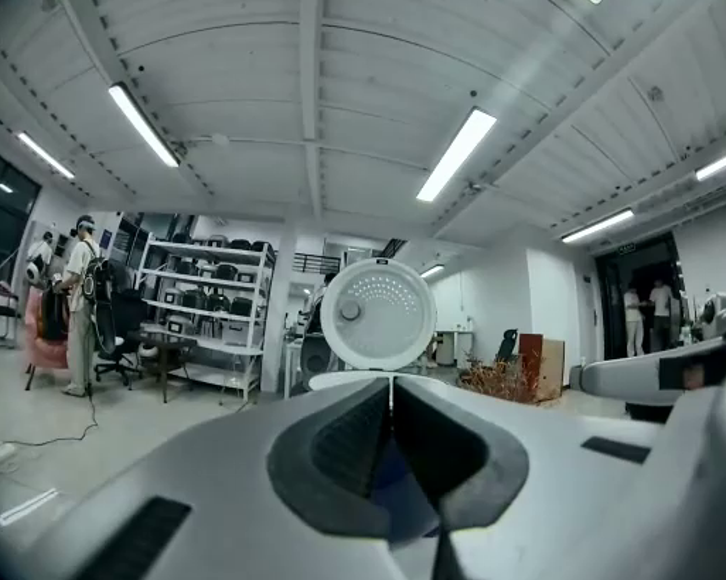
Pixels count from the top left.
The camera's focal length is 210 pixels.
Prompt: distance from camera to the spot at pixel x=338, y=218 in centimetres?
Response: about 339 cm

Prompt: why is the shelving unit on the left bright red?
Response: it's not red, it's white

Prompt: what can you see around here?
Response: there's a gripper up close, a round white thing with small holes, a shelf full of dark items, chairs, a plant, some people and ceiling lights.

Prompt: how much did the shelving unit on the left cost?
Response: can't tell from the photo

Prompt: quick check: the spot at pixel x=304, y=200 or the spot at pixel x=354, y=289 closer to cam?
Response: the spot at pixel x=354, y=289

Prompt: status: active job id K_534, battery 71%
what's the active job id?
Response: the active job id is K_534.

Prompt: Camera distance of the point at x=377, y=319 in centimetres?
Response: about 49 cm

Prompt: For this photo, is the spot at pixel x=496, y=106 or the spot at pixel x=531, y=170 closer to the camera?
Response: the spot at pixel x=496, y=106

